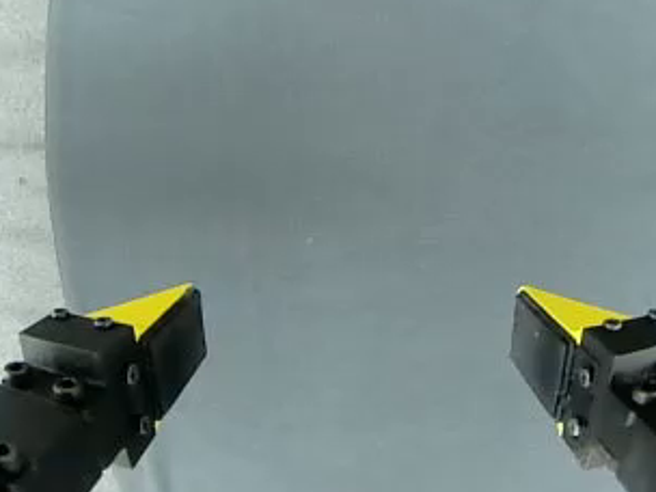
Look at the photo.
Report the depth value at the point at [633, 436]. about 6.3 centimeters
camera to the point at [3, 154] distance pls about 33.2 centimeters
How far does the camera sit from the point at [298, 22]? about 28.8 centimeters
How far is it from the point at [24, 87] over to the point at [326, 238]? about 28.9 centimeters
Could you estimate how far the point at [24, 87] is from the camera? about 31.5 centimeters
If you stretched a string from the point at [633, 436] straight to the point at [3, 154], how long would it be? about 45.0 centimeters
